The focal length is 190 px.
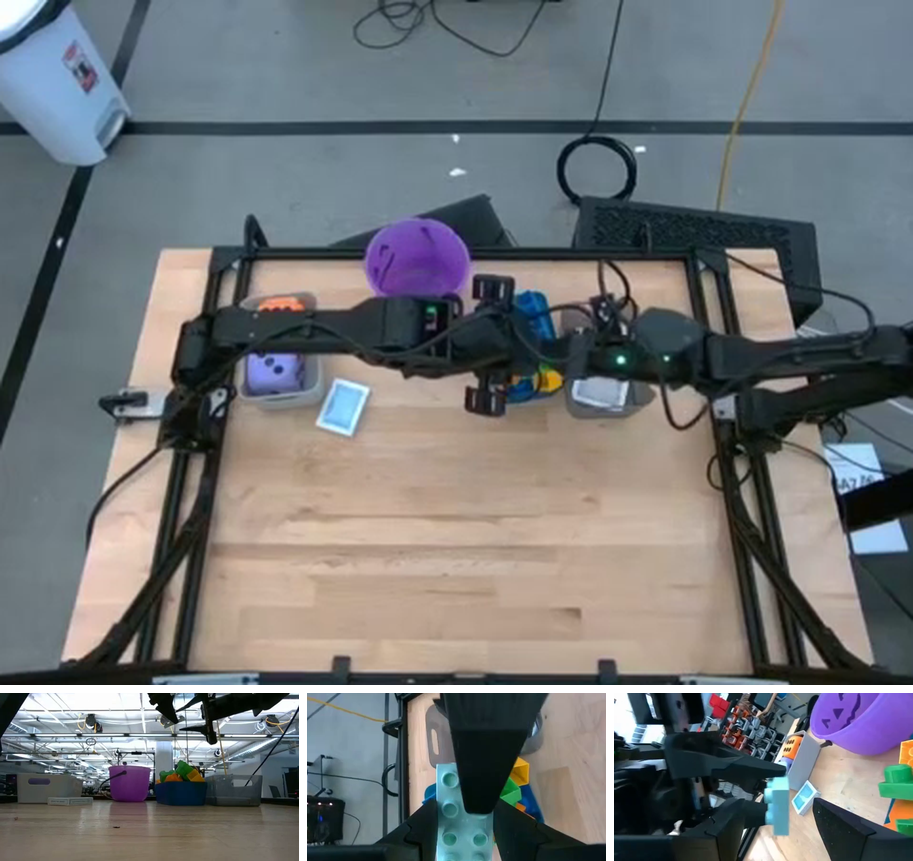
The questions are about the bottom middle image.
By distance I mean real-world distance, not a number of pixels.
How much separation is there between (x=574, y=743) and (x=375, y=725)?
2.23 m

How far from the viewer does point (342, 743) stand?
8.165 feet

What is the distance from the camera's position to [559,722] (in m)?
0.32

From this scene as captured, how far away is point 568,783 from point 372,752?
2.13 metres

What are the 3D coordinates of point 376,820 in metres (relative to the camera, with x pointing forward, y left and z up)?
(1.871, 0.817, -0.445)

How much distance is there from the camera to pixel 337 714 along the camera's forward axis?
9.005 feet

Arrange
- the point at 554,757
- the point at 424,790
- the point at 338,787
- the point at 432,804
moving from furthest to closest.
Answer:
the point at 338,787 > the point at 424,790 > the point at 554,757 > the point at 432,804

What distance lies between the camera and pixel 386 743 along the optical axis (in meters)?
1.95

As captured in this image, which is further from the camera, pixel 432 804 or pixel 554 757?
pixel 554 757

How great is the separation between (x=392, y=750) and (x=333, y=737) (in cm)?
146.4

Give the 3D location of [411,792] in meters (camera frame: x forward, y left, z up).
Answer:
(0.469, 0.115, -0.039)

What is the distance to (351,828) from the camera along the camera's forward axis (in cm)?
208.8

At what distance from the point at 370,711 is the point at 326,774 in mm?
1158

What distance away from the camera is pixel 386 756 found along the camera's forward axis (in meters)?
1.92

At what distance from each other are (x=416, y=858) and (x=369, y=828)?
213.5cm

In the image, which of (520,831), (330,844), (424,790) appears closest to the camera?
(520,831)

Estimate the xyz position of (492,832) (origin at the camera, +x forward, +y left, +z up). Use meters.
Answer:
(0.103, -0.019, -0.030)

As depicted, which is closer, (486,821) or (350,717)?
(486,821)

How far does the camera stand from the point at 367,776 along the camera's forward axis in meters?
2.04

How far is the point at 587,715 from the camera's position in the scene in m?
0.30

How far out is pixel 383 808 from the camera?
184.9 cm

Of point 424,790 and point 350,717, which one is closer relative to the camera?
point 424,790

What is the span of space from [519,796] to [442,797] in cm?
17.2
